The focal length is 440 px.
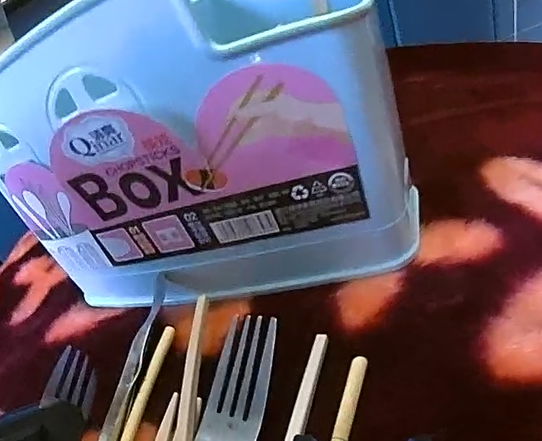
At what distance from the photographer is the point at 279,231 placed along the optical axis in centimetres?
17.1

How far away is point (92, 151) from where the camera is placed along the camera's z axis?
15.6cm

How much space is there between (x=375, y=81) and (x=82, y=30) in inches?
3.80

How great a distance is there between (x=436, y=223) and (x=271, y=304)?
3.12 inches

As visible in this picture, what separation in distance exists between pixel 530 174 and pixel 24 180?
236mm

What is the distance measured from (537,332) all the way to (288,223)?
98 mm

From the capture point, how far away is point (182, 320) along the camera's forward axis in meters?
0.190

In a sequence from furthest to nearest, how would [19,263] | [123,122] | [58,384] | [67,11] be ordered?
1. [19,263]
2. [58,384]
3. [123,122]
4. [67,11]

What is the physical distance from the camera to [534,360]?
0.114 meters

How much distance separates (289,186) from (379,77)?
49 millimetres

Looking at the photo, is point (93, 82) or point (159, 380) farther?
point (159, 380)

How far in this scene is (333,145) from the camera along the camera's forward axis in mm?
144

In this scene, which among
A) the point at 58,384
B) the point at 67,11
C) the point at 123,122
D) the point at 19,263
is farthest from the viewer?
the point at 19,263

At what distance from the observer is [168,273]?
197mm

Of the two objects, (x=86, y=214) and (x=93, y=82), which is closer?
(x=93, y=82)

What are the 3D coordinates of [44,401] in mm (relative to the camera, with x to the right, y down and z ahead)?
(-101, 68, 159)

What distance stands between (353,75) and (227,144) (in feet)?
0.152

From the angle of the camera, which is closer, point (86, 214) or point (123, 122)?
point (123, 122)

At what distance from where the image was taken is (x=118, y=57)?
131mm

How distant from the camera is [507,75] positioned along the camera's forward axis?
0.919 ft

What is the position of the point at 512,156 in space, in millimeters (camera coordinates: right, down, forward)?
(121, -40, 204)

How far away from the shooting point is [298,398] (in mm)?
130

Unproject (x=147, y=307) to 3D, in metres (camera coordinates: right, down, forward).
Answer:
(-0.062, 0.040, 0.211)
